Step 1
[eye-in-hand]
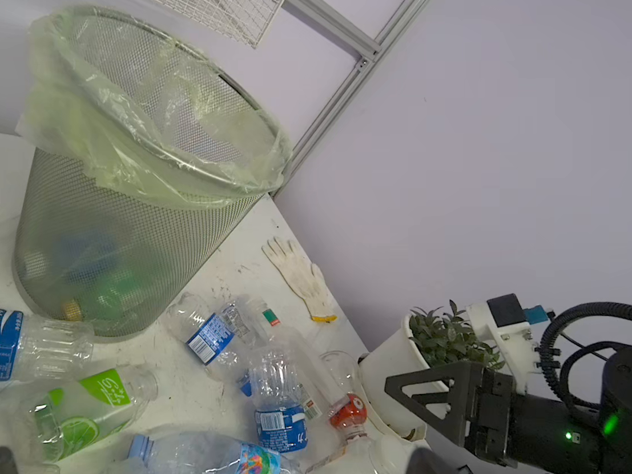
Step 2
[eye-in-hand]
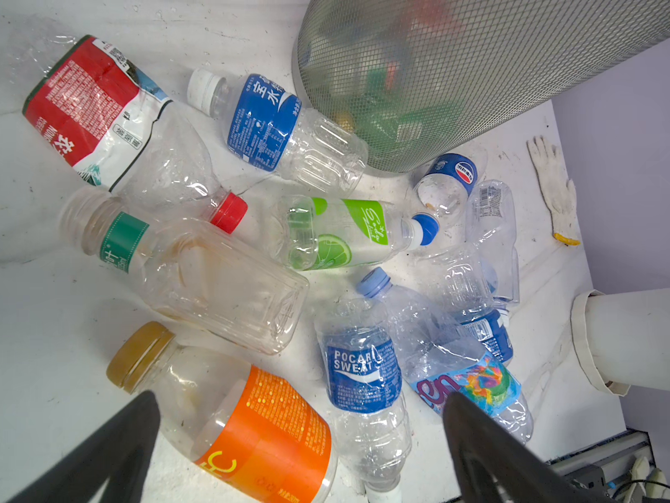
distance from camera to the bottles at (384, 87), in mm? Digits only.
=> 247
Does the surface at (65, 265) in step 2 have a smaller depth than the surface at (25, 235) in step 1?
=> yep
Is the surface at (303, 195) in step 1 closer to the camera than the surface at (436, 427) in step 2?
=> nope
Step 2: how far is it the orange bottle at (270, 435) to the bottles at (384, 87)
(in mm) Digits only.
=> 263
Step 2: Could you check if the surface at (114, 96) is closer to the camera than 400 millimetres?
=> yep
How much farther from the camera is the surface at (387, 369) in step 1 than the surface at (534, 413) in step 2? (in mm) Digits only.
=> 279
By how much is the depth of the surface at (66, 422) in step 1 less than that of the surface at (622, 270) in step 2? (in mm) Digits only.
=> 346
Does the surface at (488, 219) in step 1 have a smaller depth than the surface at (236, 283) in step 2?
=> nope
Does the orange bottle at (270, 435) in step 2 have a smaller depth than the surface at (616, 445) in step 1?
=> yep
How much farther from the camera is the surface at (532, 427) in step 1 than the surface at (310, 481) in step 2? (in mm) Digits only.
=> 191
